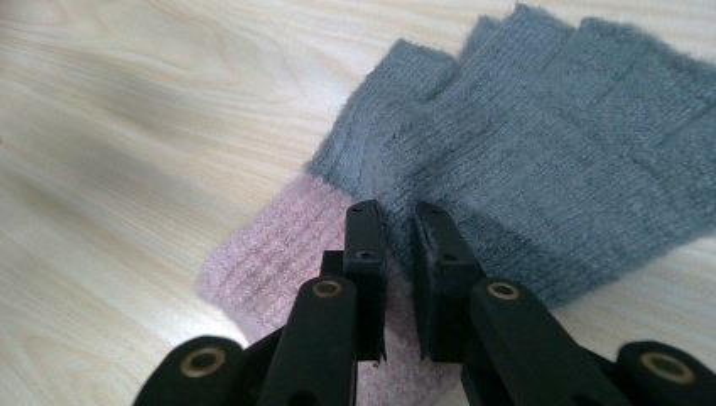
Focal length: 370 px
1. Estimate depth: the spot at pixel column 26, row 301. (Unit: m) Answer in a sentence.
The distance between the lens and the spot at pixel column 26, row 301 is 0.193 m.
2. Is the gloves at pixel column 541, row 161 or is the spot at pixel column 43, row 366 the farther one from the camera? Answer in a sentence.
From the camera's viewpoint, the farther of the gloves at pixel column 541, row 161 and the spot at pixel column 43, row 366 is the spot at pixel column 43, row 366.
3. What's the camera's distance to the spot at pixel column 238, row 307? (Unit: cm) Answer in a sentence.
The distance between the lens and the spot at pixel column 238, row 307 is 10.4 cm.
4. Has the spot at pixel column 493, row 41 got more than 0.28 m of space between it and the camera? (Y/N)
N
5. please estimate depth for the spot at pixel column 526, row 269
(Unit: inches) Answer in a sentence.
Relative to the camera, the spot at pixel column 526, row 269 sits at a depth of 3.7 in.
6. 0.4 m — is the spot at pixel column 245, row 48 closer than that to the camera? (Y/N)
Y
